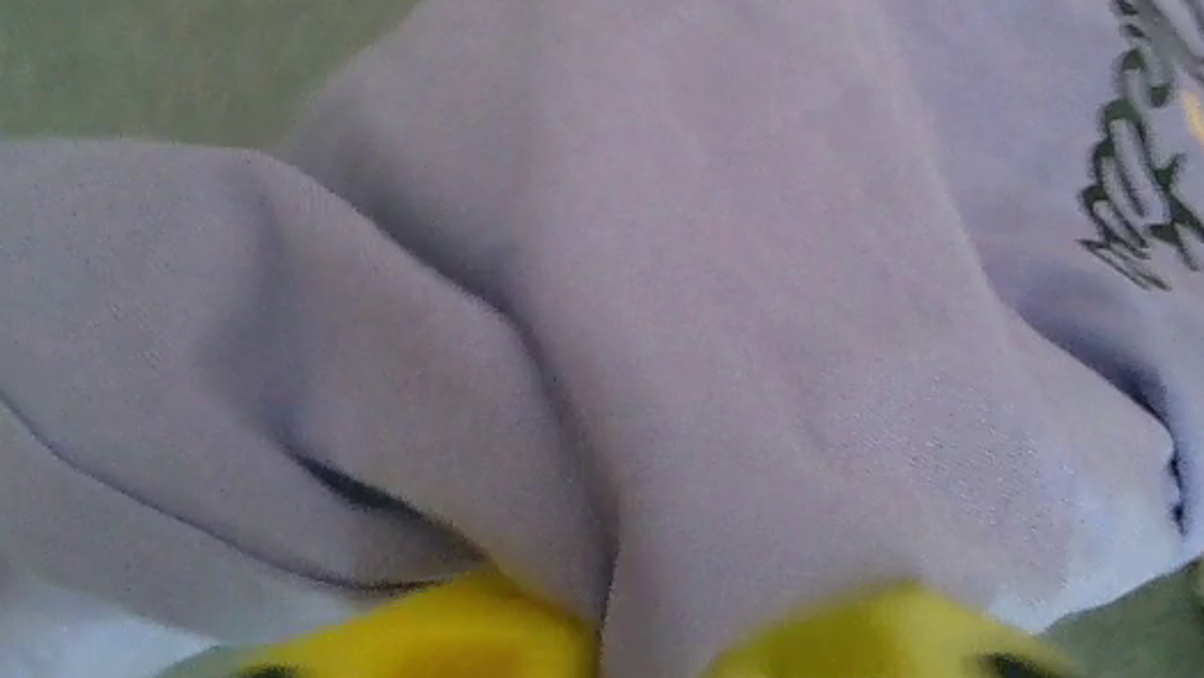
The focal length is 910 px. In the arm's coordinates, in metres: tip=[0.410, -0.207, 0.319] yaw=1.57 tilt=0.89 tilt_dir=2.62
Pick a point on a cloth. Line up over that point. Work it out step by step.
Cloth: pixel (568, 306)
Going straight down, the gripper lands at: (242, 512)
Offset right in the image ~ -0.013 m (measured parallel to the ground, though from here the point appears right of the landing spot)
Offset up in the image ~ 0.024 m
Image right, in the arm's axes = (cos(yaw), sin(yaw)) = (cos(1.57), sin(1.57)) = (0.001, 1.000)
Image up, in the arm's axes = (-sin(yaw), cos(yaw)) = (-1.000, 0.001)
Move = offset right * image right + offset up * image up = -0.013 * (0.001, 1.000) + 0.024 * (-1.000, 0.001) = (-0.024, -0.013) m
Target = tip + move = (0.410, -0.207) + (-0.024, -0.013) = (0.386, -0.220) m
Length of the move = sqrt((-0.024)**2 + (-0.013)**2) = 0.027 m
Already lined up (within 0.02 m)? 0.027 >= 0.02, so no
